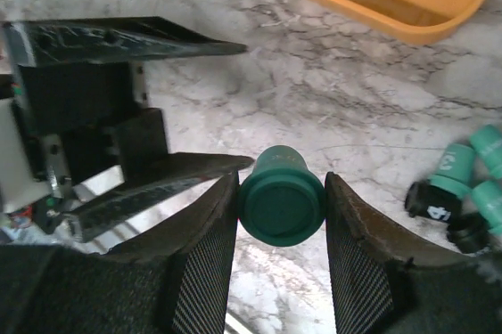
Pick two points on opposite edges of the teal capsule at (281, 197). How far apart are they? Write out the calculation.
Real size ~ 3.4 cm
Edges: (243, 226), (313, 173)
Apparent size = sqrt((313 - 243)**2 + (226 - 173)**2) = 88 px
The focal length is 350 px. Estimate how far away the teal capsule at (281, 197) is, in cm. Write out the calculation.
Distance from the camera = focal length * real size / apparent size = 350 * 3.4 / 88 = 13.5 cm
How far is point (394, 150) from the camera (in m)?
0.352
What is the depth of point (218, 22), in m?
0.429
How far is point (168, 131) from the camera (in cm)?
43.4
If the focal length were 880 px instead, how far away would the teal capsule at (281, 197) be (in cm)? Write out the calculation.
Distance from the camera = focal length * real size / apparent size = 880 * 3.4 / 88 = 34.0 cm
